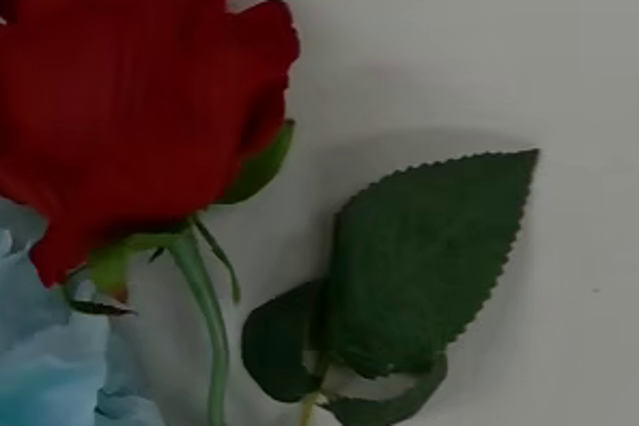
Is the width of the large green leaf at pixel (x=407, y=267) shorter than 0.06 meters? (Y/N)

Y

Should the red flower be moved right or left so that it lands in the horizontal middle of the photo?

right

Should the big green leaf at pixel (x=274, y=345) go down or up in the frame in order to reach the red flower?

up

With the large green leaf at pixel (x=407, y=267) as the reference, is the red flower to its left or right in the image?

left

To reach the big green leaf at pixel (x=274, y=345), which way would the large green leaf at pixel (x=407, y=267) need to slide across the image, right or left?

left

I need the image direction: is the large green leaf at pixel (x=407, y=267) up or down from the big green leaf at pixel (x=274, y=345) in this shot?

up

